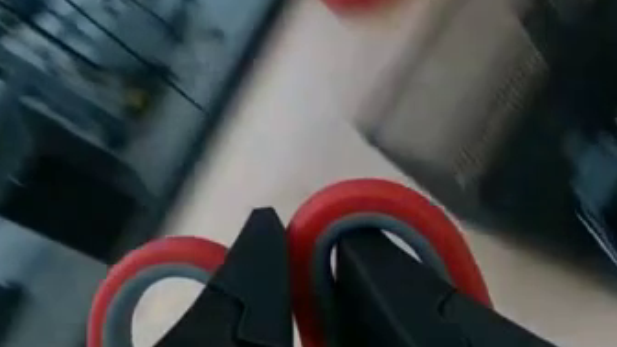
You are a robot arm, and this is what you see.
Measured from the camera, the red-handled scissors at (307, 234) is 10cm away.
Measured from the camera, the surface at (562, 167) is 31cm away.
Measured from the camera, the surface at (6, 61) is 250cm away.
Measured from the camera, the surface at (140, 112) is 269cm away.
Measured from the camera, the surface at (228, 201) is 49cm away.
